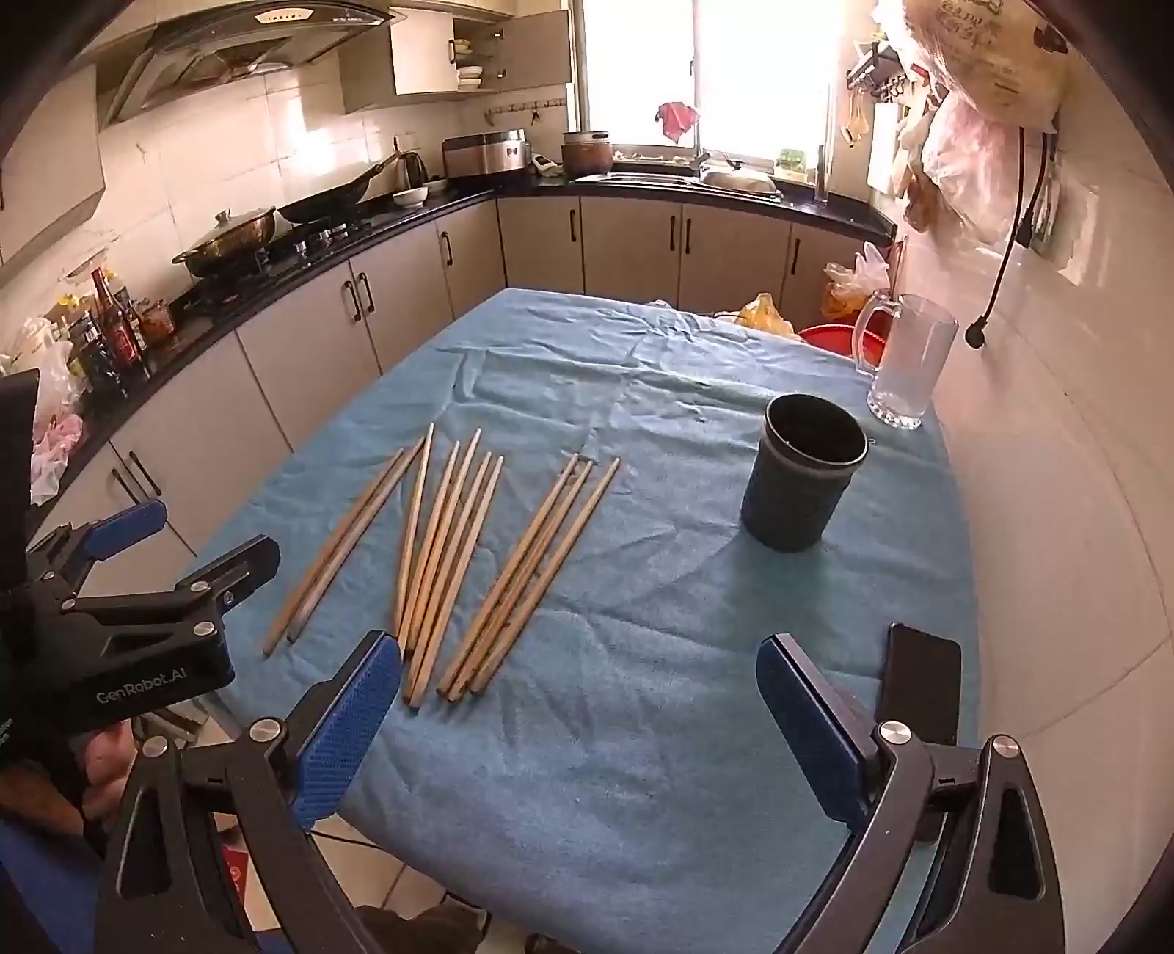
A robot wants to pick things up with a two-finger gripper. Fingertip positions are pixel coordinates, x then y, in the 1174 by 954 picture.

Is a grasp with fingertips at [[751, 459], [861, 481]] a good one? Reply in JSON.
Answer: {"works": true}

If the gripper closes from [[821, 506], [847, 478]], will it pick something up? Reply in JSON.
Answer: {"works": false, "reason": "finger_hits_object"}

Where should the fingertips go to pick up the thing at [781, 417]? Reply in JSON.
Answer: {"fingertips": [[754, 432], [858, 480]]}

